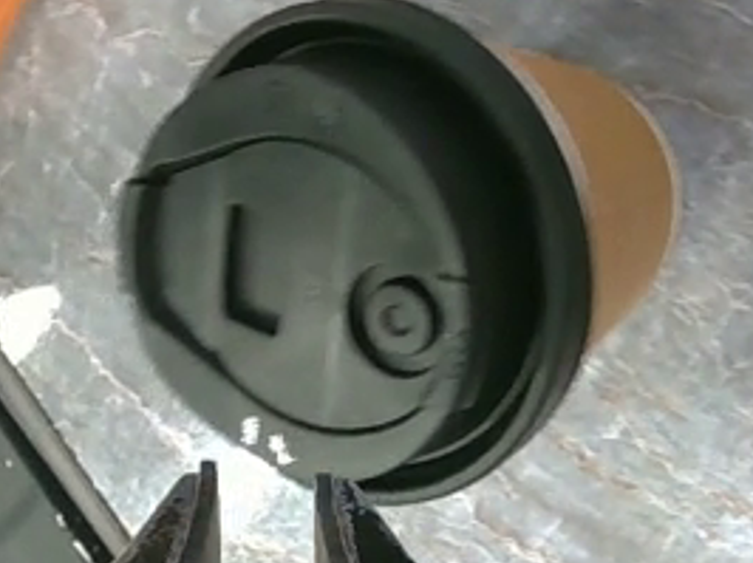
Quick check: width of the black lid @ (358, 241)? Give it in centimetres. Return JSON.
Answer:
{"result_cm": 7.8}
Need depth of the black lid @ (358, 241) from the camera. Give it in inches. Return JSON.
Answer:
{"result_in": 6.8}
